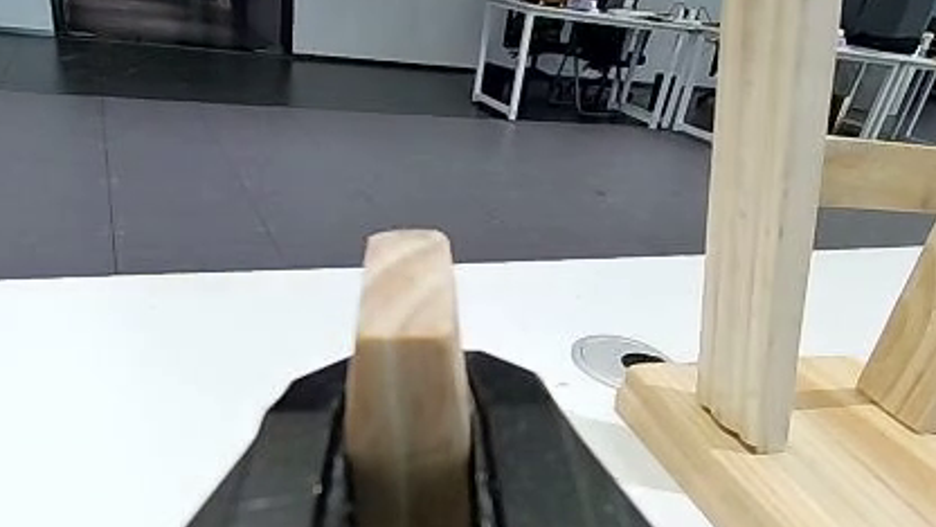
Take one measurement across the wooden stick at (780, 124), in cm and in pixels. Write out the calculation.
Real size ~ 3.7 cm
Opposite edges: (715, 120), (825, 127)
Apparent size = sqrt((825 - 715)**2 + (127 - 120)**2) = 110 px
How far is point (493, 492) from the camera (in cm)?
6.5
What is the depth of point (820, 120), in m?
0.23
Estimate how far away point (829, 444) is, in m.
0.30
